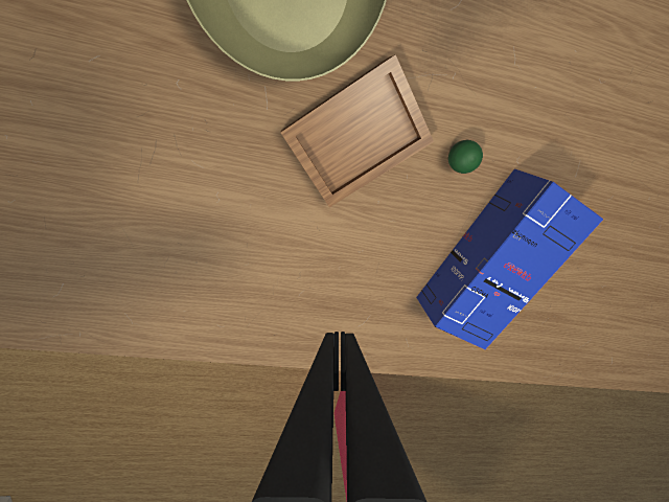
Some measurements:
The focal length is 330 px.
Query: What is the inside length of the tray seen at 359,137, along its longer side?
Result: About 3.3 in.
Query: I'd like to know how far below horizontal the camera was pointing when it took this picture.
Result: About 64 deg.
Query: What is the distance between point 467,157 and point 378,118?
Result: About 3.0 in.
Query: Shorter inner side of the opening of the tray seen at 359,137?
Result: About 2.1 in.
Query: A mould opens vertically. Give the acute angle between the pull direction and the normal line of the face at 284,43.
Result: About 0 deg.
